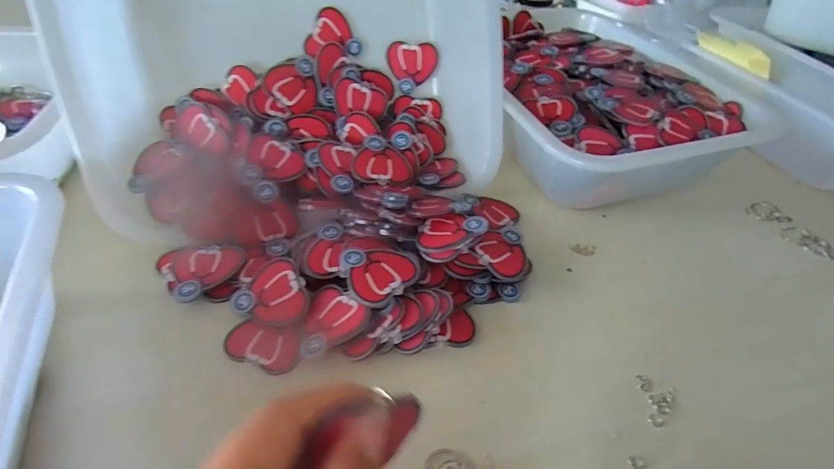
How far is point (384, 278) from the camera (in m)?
0.321
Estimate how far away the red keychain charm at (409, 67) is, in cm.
44.5
